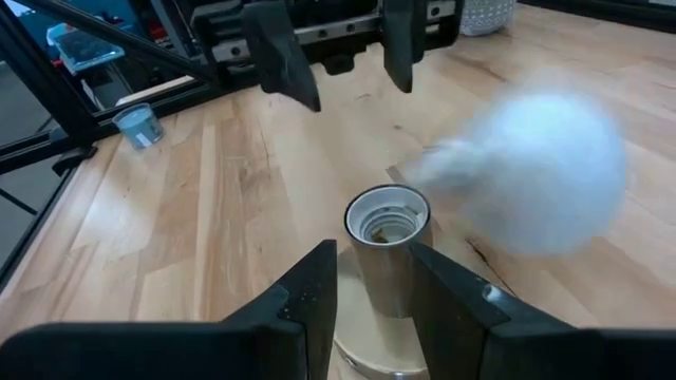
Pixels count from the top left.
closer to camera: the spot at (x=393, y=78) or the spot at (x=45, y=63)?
the spot at (x=393, y=78)

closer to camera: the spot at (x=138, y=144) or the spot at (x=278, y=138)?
the spot at (x=278, y=138)

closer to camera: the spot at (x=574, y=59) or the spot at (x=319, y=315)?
the spot at (x=319, y=315)

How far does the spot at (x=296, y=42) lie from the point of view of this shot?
roughly 20.1 centimeters

